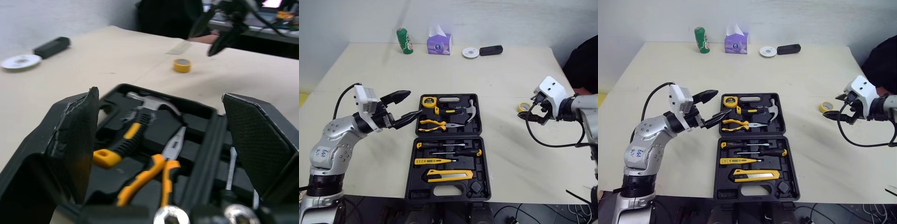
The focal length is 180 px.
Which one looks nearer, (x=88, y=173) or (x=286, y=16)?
(x=88, y=173)

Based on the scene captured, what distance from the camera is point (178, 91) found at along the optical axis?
1.304ft

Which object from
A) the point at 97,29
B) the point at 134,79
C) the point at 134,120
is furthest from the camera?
the point at 97,29

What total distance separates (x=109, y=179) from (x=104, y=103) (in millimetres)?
152

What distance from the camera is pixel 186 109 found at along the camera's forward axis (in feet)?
1.028

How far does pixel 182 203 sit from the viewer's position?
17.4 centimetres

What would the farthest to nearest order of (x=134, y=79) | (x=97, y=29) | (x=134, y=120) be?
(x=97, y=29)
(x=134, y=79)
(x=134, y=120)

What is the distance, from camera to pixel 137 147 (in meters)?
0.243

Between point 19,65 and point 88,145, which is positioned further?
point 19,65

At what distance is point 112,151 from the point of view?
0.741 ft

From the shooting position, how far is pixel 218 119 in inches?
11.14

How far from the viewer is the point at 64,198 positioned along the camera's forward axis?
0.065 meters

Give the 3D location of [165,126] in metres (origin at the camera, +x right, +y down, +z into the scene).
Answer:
(0.024, 0.022, 0.267)

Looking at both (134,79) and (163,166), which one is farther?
(134,79)

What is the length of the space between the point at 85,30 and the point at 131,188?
721 millimetres

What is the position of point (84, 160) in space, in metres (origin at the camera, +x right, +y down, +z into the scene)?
(-0.025, 0.020, 0.073)

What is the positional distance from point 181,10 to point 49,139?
0.857 metres

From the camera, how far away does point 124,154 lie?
22.7cm

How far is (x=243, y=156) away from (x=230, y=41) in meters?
0.346

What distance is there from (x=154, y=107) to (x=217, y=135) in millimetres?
109

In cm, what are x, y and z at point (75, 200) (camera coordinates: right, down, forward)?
(-2.7, 3.3, 6.8)

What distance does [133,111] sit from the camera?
0.977ft

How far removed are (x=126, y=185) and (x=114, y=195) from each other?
0.59 inches
